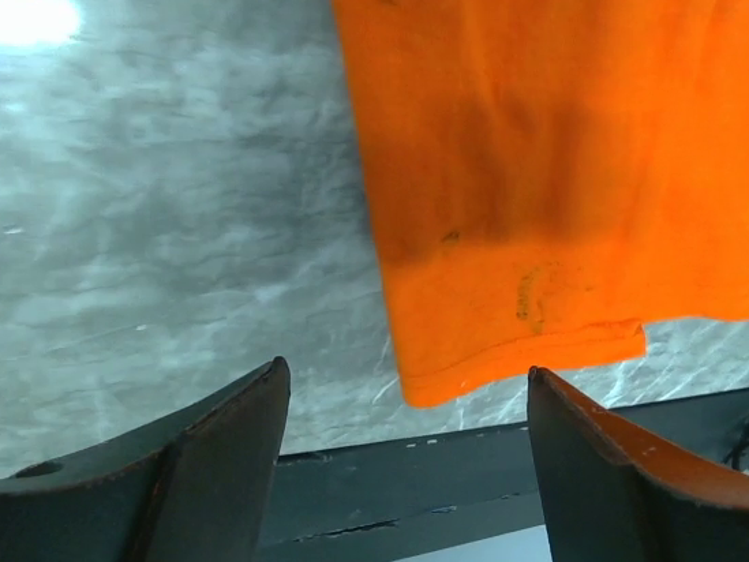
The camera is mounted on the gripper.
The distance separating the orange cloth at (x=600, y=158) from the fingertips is 0.096 m.
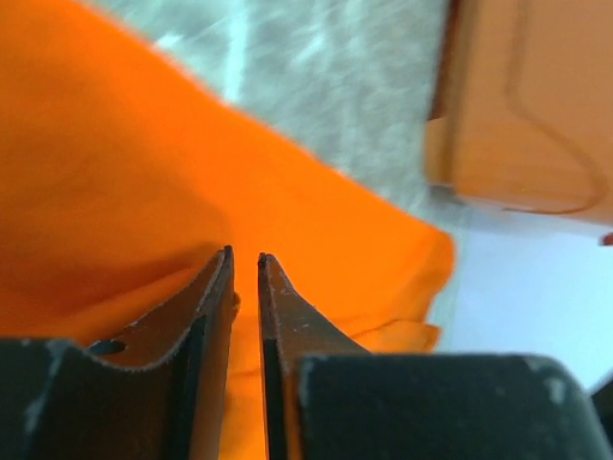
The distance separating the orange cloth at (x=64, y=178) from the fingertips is 0.064 m.
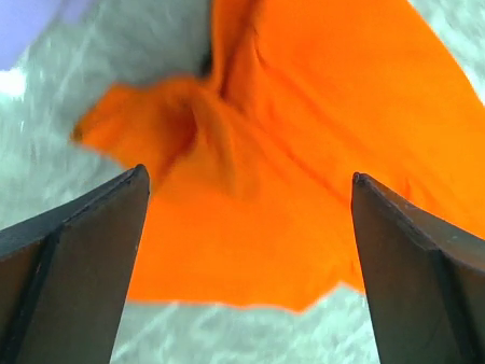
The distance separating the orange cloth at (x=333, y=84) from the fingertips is 0.141 m.
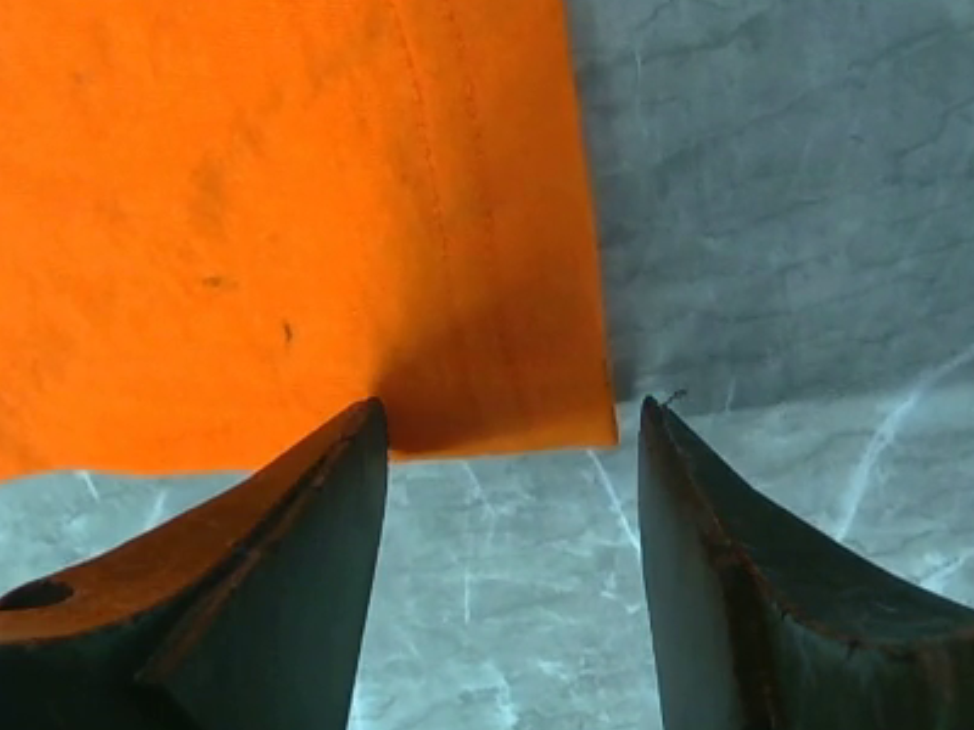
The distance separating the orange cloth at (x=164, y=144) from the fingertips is 0.065 m.
